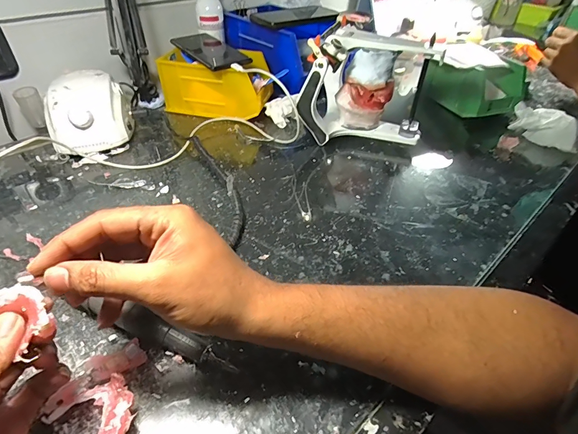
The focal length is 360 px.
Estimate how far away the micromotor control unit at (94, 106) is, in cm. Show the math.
Endpoints: (44, 111), (131, 111)
Physical span ≈ 12.9 cm
Apparent span = 131 − 44 = 87 px
Distance = focal length × physical span / apparent span = 360 × 12.9 / 87 = 53.4 cm
